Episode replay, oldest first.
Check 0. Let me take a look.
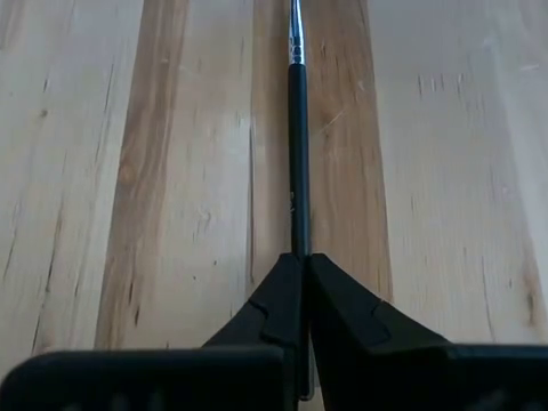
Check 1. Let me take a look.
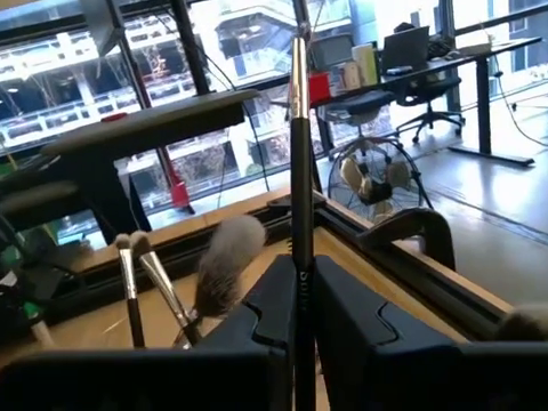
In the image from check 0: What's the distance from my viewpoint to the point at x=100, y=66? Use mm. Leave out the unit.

91

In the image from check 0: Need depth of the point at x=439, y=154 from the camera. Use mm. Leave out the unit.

84

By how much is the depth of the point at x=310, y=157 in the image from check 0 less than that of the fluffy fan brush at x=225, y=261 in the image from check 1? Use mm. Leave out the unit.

68

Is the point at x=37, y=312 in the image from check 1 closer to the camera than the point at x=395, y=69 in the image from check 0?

No.

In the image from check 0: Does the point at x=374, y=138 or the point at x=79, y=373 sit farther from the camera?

point at x=374, y=138

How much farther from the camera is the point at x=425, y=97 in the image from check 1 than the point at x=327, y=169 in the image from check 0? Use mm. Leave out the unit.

3172

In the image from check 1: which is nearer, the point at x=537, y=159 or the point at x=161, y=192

point at x=537, y=159

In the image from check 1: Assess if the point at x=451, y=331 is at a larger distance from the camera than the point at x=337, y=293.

Yes.

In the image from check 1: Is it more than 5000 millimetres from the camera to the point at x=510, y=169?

No.

